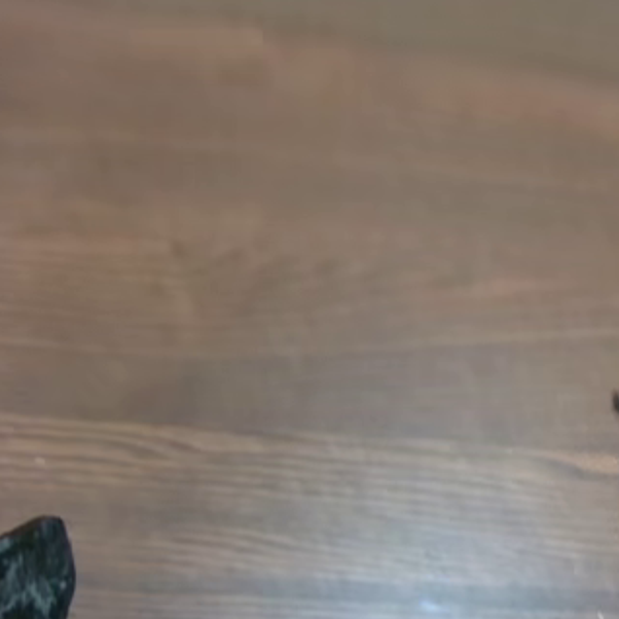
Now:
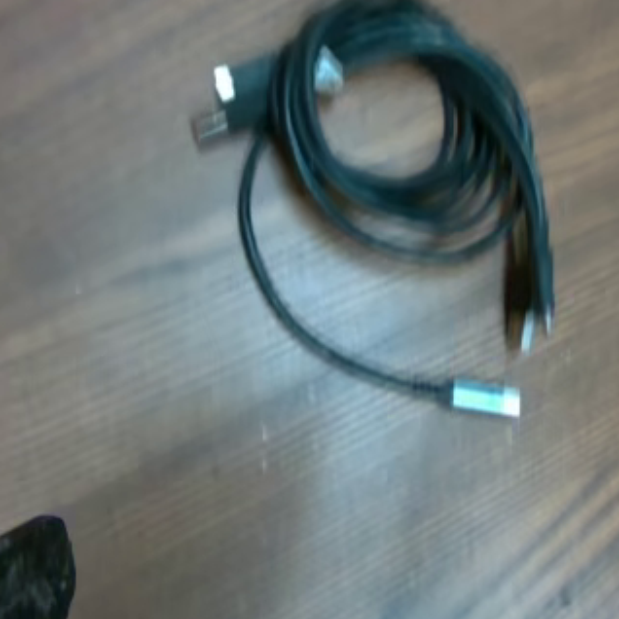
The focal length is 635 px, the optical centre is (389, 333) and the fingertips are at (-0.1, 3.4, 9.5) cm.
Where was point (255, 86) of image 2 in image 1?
out of view
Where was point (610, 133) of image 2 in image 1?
out of view
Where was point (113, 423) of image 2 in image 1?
[501, 546]
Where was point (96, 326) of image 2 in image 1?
[513, 478]
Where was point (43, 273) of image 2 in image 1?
[493, 433]
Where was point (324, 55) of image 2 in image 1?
out of view
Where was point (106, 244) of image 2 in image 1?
[536, 435]
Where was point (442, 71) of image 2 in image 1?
out of view
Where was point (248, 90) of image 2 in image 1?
out of view
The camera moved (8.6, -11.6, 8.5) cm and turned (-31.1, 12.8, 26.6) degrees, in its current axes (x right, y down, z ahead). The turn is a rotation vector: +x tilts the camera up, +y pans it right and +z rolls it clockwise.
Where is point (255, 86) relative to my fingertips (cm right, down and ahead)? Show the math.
In image 1: out of view, so can't triangulate
Estimated depth ≈ 25.0 cm
Right of the camera = (x − centre x) × depth / focal length = (255 − 389) × 25.0 / 635 = -5.3 cm
Down from the camera = (y − centre y) × depth / focal length = (86 − 333) × 25.0 / 635 = -9.7 cm
From the fingertips = (right, down, depth) − fingertips = (-5.3, -9.7, 25.0) − (-0.1, 3.4, 9.5) = (-5.2, -13.1, 15.5) cm
Is that point where the fingertips would close? no
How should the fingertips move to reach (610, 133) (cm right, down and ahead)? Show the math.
In image 1: out of view, so can't triangulate
Estimated depth ≈ 28.6 cm
Right of the camera = (x − centre x) × depth / focal length = (610 − 389) × 28.6 / 635 = 10.0 cm
Down from the camera = (y − centre y) × depth / focal length = (133 − 333) × 28.6 / 635 = -9.0 cm
From the fingertips = (right, down, depth) − fingertips = (10.0, -9.0, 28.6) − (-0.1, 3.4, 9.5) = (10.1, -12.4, 19.1) cm
Is that point where the fingertips would close? no
